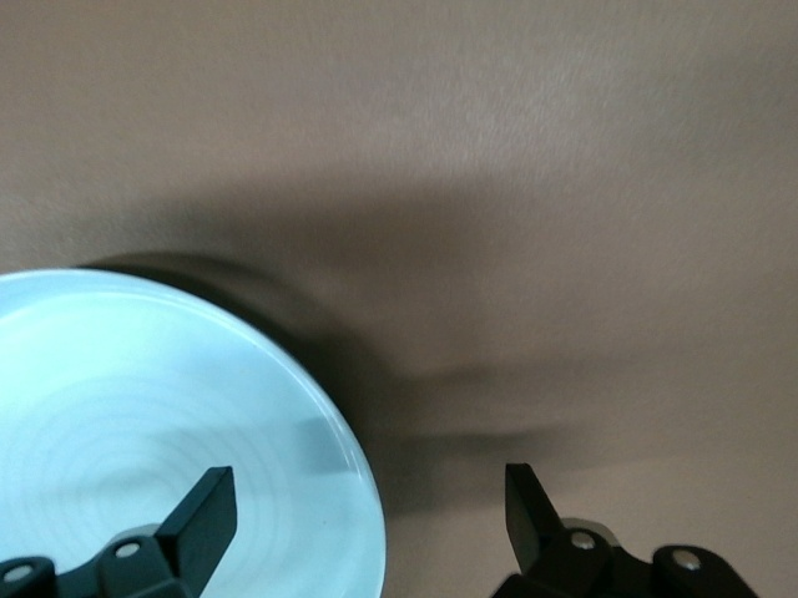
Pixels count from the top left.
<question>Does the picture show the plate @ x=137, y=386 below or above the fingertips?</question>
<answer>Above.</answer>
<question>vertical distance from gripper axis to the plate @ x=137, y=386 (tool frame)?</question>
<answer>Up: 3.0 cm.</answer>
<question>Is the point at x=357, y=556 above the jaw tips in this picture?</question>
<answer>No.</answer>
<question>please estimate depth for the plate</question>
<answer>16.5 cm.</answer>
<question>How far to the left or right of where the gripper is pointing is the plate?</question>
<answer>Left: 8.0 cm.</answer>
